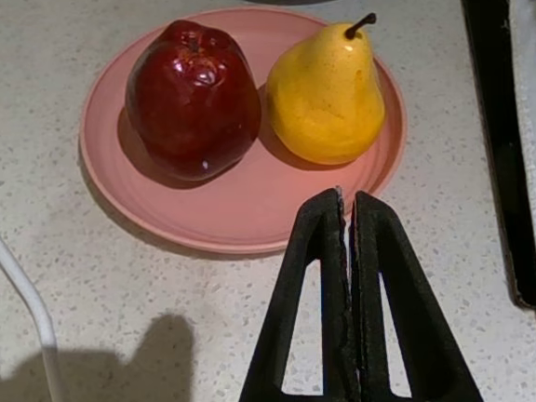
**Question:** distance camera the apple at pixel 194,110
(Unit: inches)
**Answer:** 12.5

**Question:** distance camera the pink plate at pixel 227,215
(Unit: inches)
**Answer:** 14.1

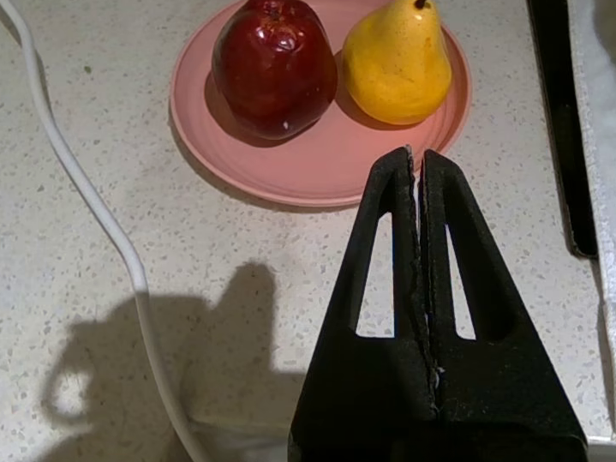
**Question:** distance camera the yellow pear at pixel 397,70
(Unit: inches)
**Answer:** 13.2

**Question:** distance camera the red apple at pixel 275,73
(Unit: inches)
**Answer:** 12.4

